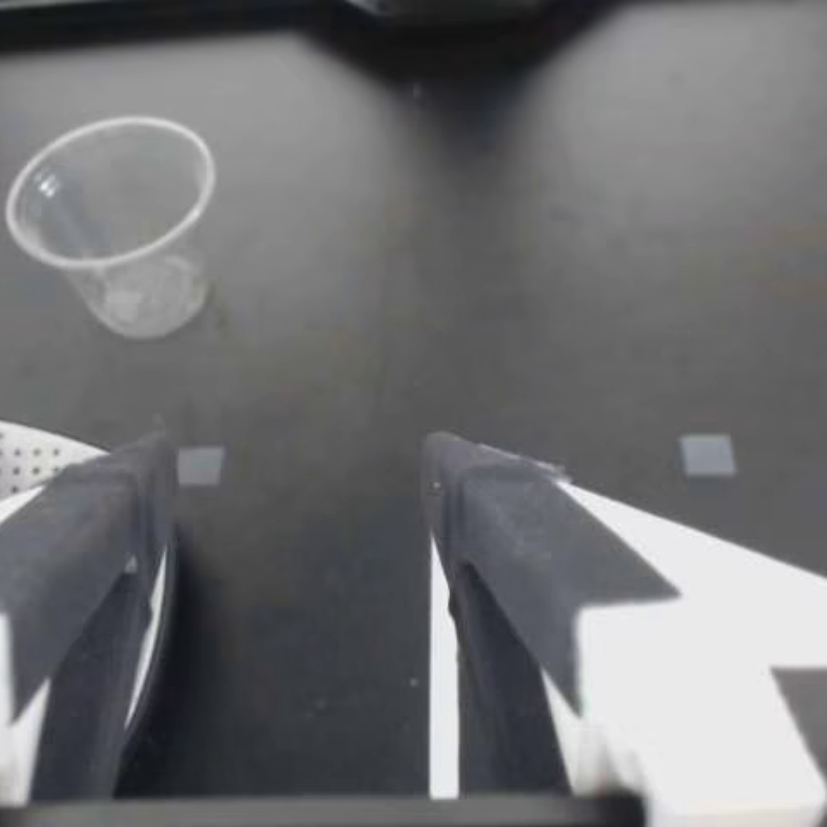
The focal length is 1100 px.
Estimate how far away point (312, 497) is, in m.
0.462
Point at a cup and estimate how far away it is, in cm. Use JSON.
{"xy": [112, 216], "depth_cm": 53.2}
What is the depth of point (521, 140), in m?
0.559
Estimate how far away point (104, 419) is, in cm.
50.1
